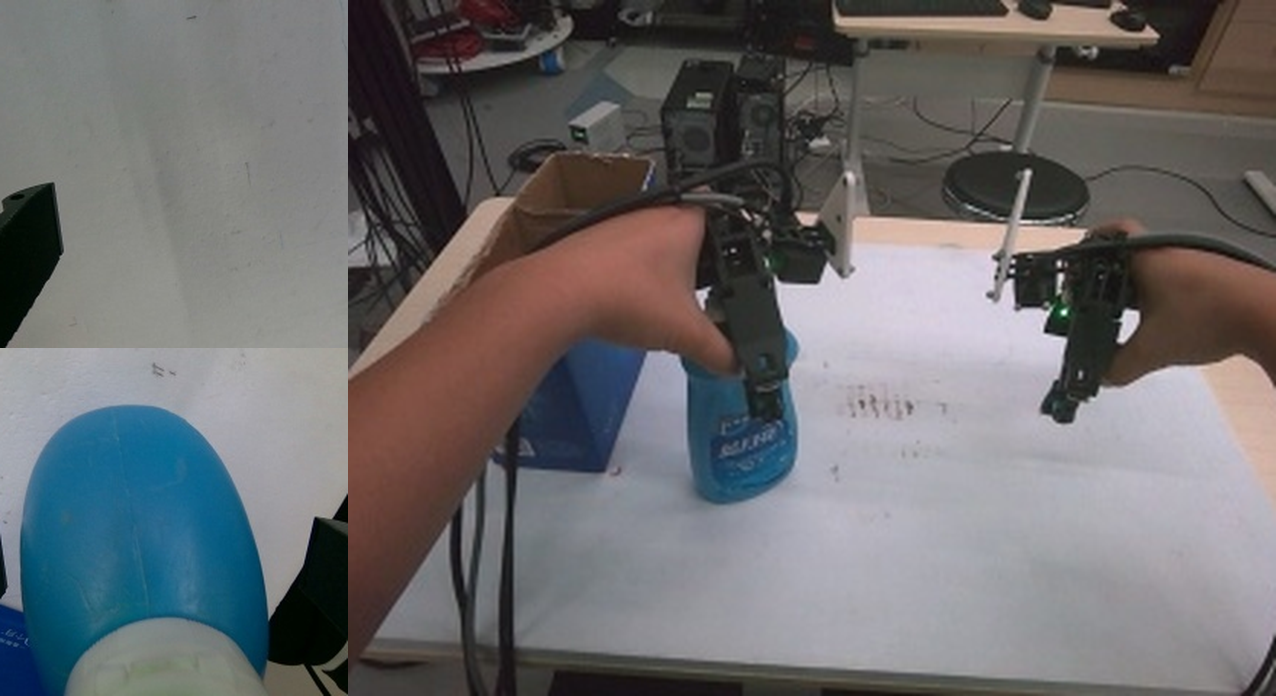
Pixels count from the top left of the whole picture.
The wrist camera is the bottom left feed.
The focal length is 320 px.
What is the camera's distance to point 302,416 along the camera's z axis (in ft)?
0.759

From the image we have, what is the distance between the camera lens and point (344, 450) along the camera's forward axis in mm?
244

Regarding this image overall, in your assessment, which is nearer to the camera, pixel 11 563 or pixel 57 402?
pixel 57 402

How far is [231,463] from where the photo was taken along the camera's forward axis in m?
0.231

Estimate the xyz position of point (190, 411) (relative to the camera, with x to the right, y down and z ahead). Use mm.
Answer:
(10, -75, 216)

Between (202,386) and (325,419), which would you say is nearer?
(202,386)

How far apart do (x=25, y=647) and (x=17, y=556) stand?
64 millimetres

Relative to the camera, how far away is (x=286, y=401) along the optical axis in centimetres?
22.6

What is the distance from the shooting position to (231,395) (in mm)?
218

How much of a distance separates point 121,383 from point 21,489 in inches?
3.88

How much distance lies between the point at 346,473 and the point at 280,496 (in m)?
0.049

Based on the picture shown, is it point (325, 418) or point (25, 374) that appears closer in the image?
point (25, 374)

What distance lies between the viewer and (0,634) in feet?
0.641

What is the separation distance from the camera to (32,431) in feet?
0.649

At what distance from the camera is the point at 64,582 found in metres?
0.054

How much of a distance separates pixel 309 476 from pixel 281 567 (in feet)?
0.236

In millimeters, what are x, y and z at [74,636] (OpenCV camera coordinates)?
(-14, 16, 42)
